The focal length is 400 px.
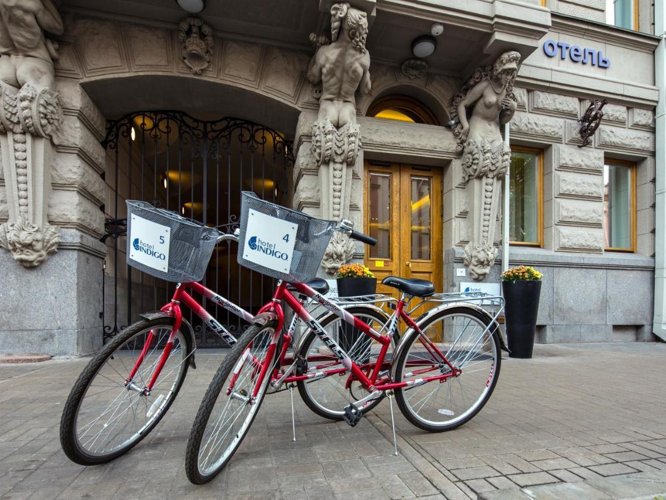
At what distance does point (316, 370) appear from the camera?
2669mm

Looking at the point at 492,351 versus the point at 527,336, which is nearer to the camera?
the point at 492,351

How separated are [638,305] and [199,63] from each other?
882 centimetres

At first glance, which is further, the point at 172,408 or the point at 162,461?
the point at 172,408

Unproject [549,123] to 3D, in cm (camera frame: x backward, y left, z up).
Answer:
(-726, -397, 232)

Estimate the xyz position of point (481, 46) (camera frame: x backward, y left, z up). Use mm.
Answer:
(-6177, -2319, 3168)

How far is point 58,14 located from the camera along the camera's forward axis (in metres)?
5.18

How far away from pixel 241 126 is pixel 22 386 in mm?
4764

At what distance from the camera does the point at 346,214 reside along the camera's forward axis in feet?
19.9

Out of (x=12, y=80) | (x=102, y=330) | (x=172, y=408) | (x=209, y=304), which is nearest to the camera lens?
(x=172, y=408)

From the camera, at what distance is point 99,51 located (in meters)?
5.56

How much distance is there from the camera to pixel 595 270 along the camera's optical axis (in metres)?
7.31

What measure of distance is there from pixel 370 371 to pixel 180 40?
553 centimetres

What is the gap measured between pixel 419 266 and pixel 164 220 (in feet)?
17.6

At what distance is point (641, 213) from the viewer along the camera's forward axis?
8004mm

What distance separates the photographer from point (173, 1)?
5.35 metres

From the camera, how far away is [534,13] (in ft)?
19.5

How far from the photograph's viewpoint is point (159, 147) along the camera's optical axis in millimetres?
8728

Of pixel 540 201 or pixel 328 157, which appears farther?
pixel 540 201

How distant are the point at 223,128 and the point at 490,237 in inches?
193

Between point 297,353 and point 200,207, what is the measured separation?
8633 millimetres

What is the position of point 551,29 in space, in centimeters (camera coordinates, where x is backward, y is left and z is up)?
(-728, -401, 404)

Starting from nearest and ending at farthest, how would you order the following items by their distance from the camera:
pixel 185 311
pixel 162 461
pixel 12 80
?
pixel 162 461, pixel 185 311, pixel 12 80
